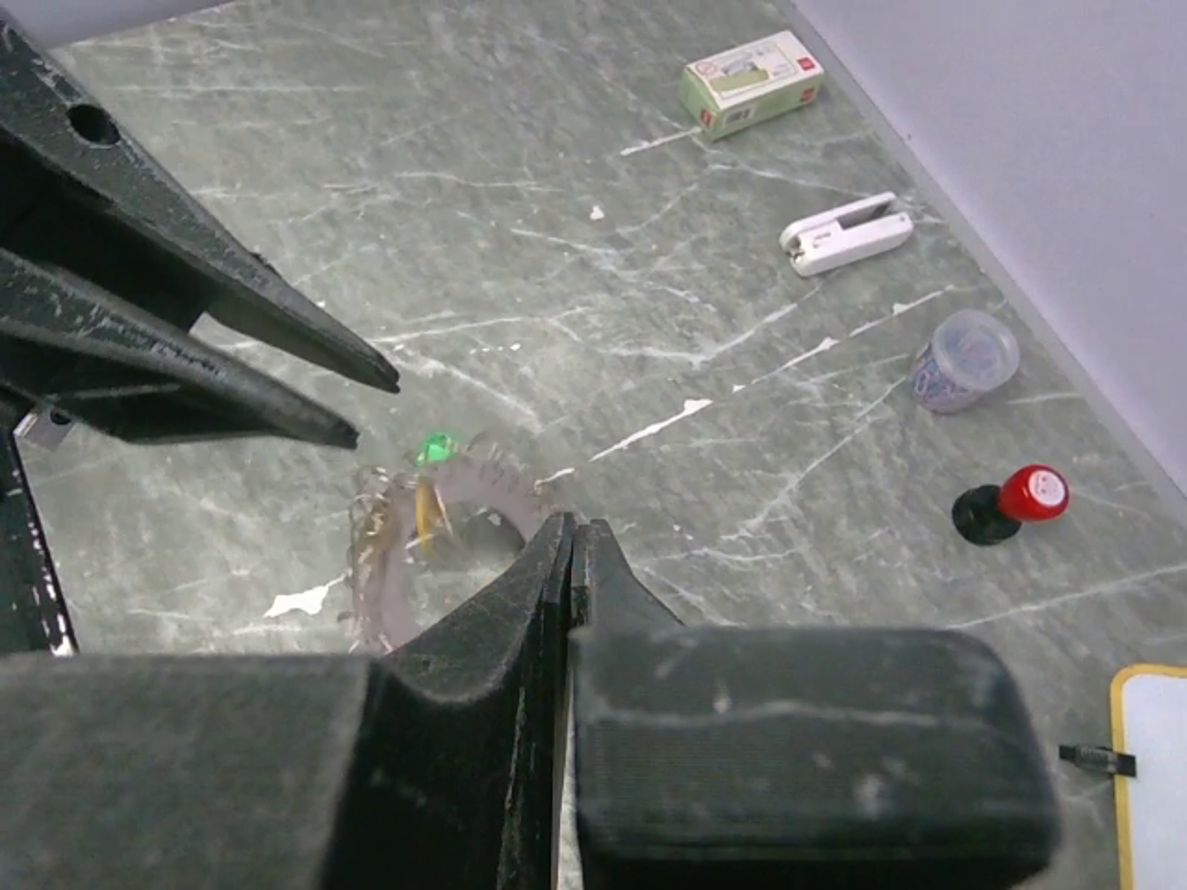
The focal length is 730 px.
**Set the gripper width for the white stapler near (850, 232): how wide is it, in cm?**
~4.3 centimeters

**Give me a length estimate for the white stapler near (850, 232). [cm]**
~9.9 centimeters

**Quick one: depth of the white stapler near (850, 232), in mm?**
~564 millimeters

